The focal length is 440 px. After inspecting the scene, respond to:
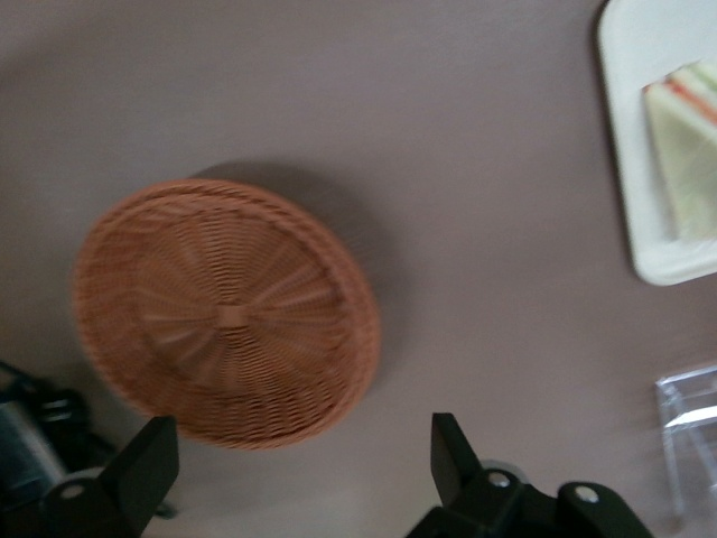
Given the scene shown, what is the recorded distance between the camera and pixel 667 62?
34.8 centimetres

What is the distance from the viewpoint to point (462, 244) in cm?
42.0

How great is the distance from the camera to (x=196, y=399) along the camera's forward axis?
484 mm

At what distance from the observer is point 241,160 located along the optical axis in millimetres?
398

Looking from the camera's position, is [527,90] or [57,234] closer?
[527,90]

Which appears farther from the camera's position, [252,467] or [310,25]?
[252,467]

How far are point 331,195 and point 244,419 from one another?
266 mm

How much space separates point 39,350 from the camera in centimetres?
50.1

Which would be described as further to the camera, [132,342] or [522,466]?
[522,466]

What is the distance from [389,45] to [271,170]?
0.484ft

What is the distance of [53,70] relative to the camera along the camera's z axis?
14.86 inches

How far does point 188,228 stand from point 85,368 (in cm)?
24.2

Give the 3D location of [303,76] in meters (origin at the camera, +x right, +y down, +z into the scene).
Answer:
(-0.050, -0.168, 0.367)

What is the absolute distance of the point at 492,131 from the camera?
377mm

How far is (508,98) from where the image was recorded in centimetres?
36.6

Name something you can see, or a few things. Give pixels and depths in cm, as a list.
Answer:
- basket (225, 315): 45.0 cm

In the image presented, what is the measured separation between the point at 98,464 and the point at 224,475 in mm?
159

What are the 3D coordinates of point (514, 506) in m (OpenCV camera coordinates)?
(0.034, 0.051, 0.096)
